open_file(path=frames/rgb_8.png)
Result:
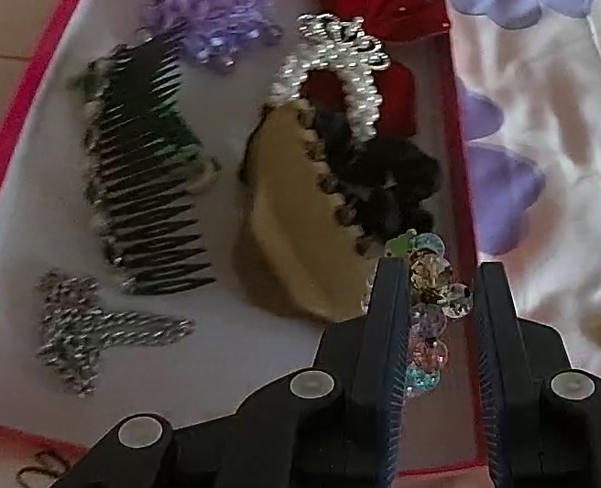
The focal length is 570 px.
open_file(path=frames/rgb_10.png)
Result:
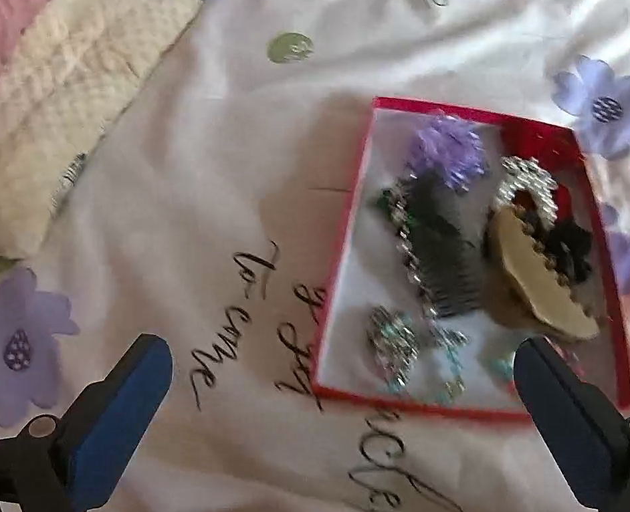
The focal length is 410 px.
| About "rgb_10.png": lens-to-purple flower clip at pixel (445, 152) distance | 13.0 inches |
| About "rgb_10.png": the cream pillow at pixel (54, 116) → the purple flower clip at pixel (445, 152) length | 15.7 inches |
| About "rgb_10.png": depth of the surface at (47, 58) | 16.6 inches |
